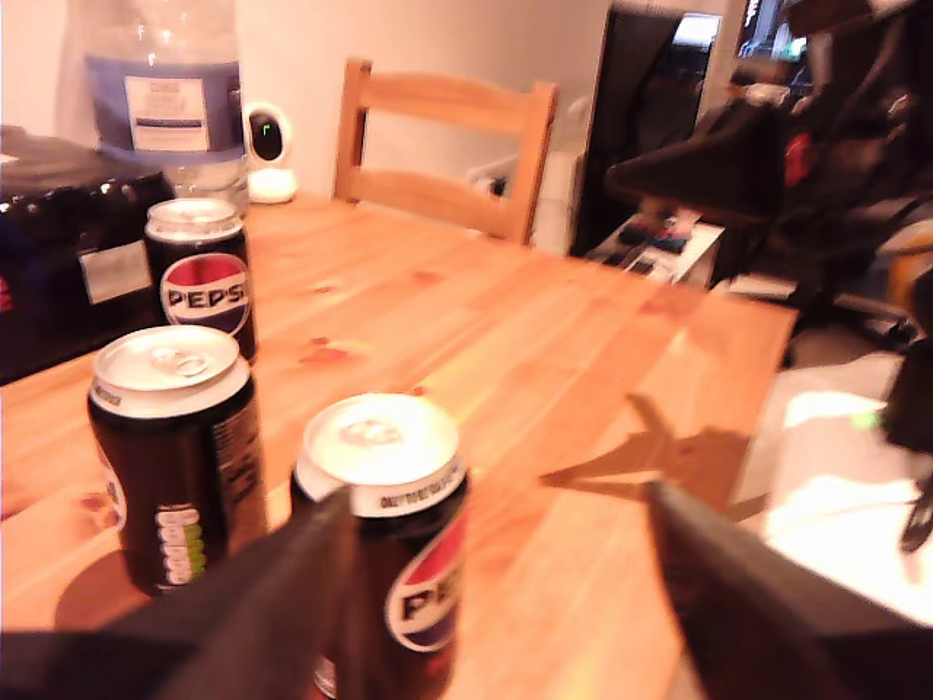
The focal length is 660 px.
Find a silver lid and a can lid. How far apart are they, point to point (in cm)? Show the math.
Silver lid: pixel (198, 218), depth: about 44.0 cm
Can lid: pixel (387, 445), depth: about 23.3 cm
Offset across the image: about 19.7 cm
Depth offset = 44.0 - 23.3 = 20.7 cm
Straight-line distance = sqrt(offset across the image^2 + depth offset^2) = sqrt(19.7^2 + 20.7^2) = 28.6 cm
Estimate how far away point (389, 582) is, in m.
0.222
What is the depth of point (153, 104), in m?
0.668
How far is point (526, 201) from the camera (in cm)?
86.4
